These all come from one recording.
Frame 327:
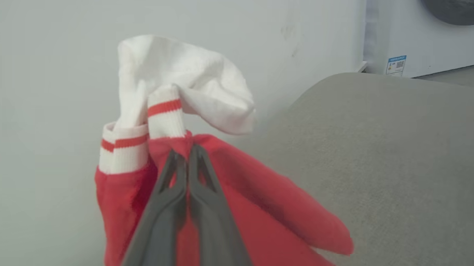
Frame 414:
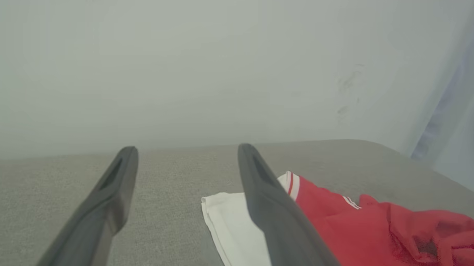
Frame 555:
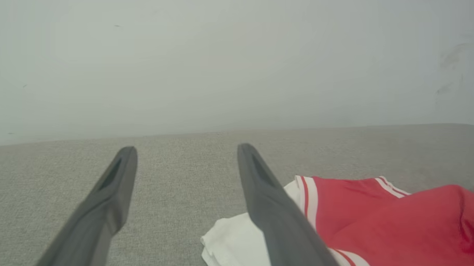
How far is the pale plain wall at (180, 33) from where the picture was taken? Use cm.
51.0
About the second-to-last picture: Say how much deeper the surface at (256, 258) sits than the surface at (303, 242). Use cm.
20.4
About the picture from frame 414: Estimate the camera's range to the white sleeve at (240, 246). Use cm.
27.7
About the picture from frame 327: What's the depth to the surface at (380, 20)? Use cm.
111.1
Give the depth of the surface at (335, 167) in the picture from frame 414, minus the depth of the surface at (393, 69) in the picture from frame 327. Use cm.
-67.9
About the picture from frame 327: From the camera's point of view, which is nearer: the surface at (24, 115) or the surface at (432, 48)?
surface at (24, 115)
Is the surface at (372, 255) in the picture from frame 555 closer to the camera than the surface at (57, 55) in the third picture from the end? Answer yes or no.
yes
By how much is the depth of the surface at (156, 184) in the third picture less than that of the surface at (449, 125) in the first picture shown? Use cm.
20.1
